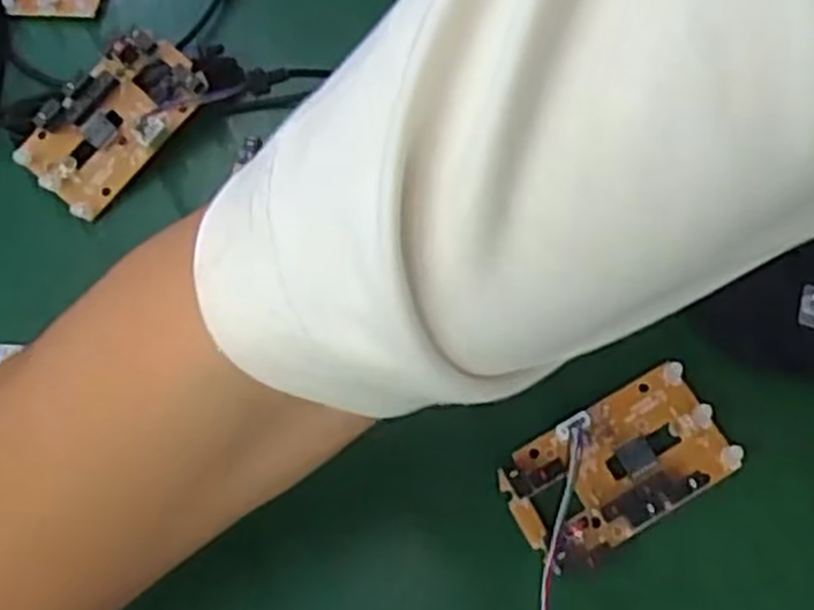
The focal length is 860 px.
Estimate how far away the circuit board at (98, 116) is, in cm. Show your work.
Opposite edges: (177, 47), (46, 191)
Physical size ≈ 8.3 cm
Apparent size = sqrt((177 - 46)^2 + (191 - 47)^2) = 195 px
Depth = focal length * physical size / apparent size = 860 * 8.3 / 195 = 36.6 cm
